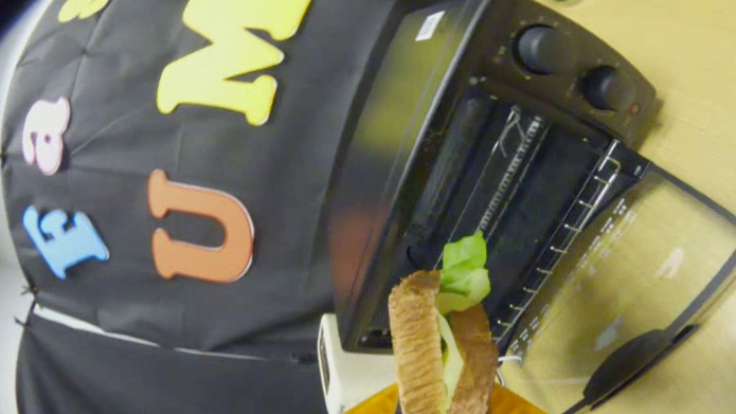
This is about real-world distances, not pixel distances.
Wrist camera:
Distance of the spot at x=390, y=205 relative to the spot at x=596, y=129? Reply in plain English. 6.6 inches
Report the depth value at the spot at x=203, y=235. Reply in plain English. Estimated at 29.3 inches.
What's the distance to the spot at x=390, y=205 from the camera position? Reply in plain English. The depth is 8.9 inches.
